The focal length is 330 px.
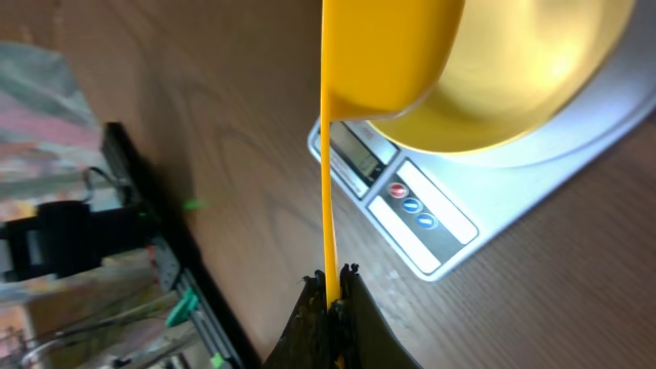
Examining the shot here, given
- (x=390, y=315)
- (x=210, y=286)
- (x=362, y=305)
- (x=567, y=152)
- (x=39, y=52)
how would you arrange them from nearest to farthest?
(x=362, y=305), (x=567, y=152), (x=390, y=315), (x=210, y=286), (x=39, y=52)

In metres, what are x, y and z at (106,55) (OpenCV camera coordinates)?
(-0.375, -0.218, 0.565)

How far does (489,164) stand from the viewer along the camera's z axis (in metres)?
0.184

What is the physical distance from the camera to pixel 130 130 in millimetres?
537

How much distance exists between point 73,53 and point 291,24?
1.982 ft

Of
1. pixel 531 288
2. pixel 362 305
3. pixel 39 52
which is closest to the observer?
pixel 362 305

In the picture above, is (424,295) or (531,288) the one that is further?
(424,295)

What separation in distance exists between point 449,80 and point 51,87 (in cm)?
97.8

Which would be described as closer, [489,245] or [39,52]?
[489,245]

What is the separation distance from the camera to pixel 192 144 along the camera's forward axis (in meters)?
0.428

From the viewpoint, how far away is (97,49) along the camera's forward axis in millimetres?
582

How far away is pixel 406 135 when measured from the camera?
166 mm

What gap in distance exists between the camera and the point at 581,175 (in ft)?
0.610

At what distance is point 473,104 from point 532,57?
1.31 inches

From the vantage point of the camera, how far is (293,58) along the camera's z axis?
0.307m

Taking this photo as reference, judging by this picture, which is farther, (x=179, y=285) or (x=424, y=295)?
(x=179, y=285)

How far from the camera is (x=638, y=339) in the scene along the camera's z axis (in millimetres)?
180

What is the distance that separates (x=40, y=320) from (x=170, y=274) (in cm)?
127.7

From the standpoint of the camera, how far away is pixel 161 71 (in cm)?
45.8

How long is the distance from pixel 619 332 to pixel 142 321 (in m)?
1.636

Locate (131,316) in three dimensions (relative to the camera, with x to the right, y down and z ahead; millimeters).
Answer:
(-821, 567, 1400)

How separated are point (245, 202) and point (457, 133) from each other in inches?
10.38

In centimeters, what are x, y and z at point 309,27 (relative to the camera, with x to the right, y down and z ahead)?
(-1.4, -13.7, 29.2)
